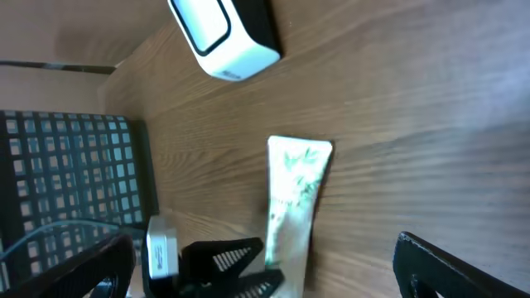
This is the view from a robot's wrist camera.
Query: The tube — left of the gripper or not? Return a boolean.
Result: False
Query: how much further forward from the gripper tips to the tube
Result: Roughly 19.1 centimeters.
